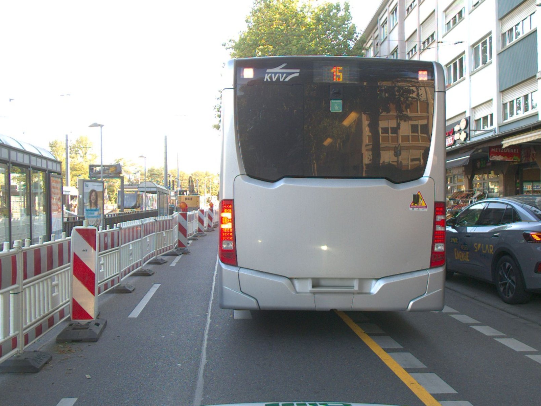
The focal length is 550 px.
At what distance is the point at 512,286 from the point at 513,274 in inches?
7.4

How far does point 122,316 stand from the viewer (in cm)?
728

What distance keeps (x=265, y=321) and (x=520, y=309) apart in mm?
4304

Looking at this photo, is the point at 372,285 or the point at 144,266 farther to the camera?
the point at 144,266

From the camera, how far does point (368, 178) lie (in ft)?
18.9

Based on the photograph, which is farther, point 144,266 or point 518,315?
point 144,266

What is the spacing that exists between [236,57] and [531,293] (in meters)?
5.59

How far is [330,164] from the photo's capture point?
5753mm

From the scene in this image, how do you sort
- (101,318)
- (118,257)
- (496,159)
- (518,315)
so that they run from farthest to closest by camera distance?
(496,159) → (118,257) → (518,315) → (101,318)

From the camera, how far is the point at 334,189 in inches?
226

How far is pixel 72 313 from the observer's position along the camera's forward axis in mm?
6252

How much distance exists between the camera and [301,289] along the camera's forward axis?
227 inches

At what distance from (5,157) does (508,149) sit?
53.9 ft

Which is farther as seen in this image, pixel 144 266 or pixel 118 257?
pixel 144 266

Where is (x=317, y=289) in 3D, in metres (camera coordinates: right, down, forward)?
(0.50, 0.86, 5.72)

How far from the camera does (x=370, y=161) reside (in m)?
5.83

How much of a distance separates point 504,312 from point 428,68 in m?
3.91

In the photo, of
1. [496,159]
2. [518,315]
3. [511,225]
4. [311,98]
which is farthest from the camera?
[496,159]

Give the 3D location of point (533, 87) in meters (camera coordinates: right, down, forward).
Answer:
(9.57, -4.01, 19.72)

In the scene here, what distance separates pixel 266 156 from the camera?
5765 millimetres

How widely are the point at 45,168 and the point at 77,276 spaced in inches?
356

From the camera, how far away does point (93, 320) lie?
6.34 m

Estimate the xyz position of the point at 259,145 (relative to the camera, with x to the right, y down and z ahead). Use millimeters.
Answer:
(-121, -578, 5778)
